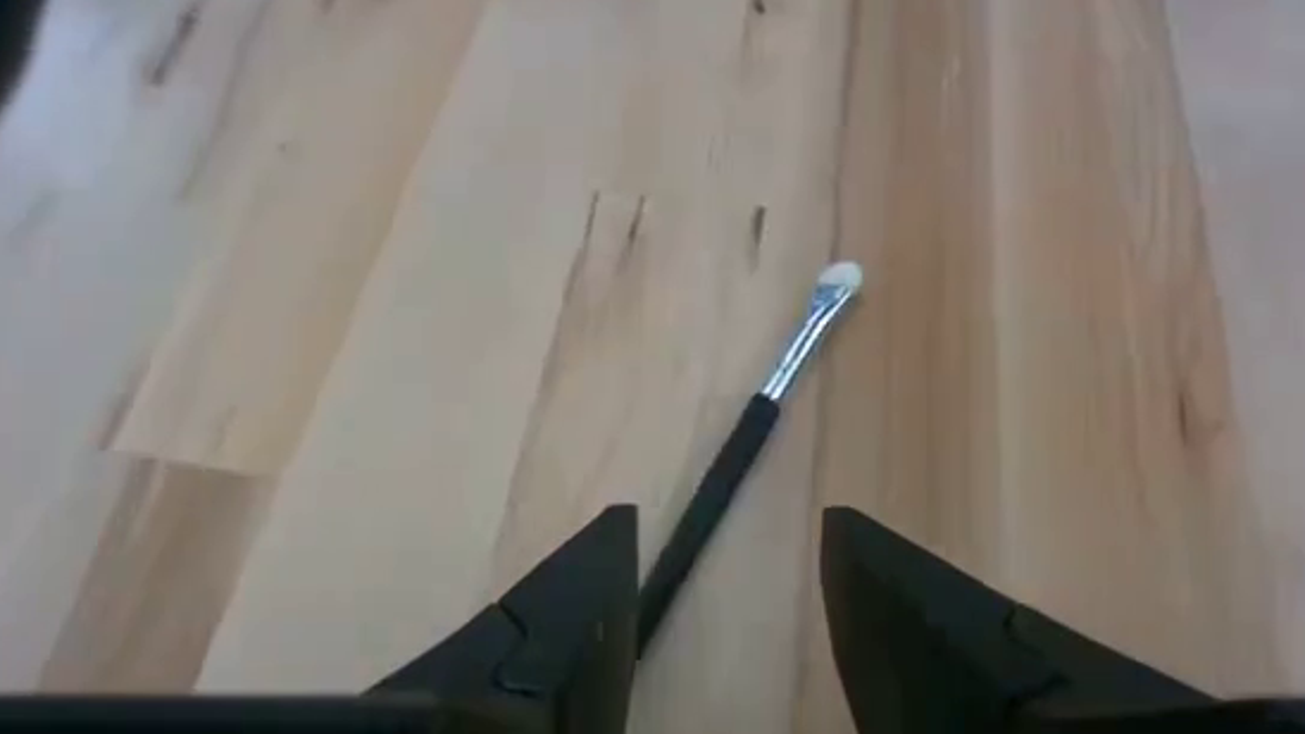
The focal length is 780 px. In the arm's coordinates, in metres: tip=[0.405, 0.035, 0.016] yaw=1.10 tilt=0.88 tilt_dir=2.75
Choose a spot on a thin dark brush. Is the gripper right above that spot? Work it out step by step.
Thin dark brush: pixel (744, 444)
Where the gripper would land: (739, 604)
Offset right in the image ~ 0.002 m
Offset up in the image ~ 0.029 m
Image right, in the arm's axes = (cos(yaw), sin(yaw)) = (cos(1.10), sin(1.10)) = (0.454, 0.891)
Image up, in the arm's axes = (-sin(yaw), cos(yaw)) = (-0.891, 0.454)
Move = offset right * image right + offset up * image up = 0.002 * (0.454, 0.891) + 0.029 * (-0.891, 0.454) = (-0.025, 0.015) m
New position = tip + move = (0.405, 0.035) + (-0.025, 0.015) = (0.380, 0.050) m
Length of the move = sqrt((-0.025)**2 + 0.015**2) = 0.029 m
Lined up (within 0.02 m)? 0.029 >= 0.02, so no
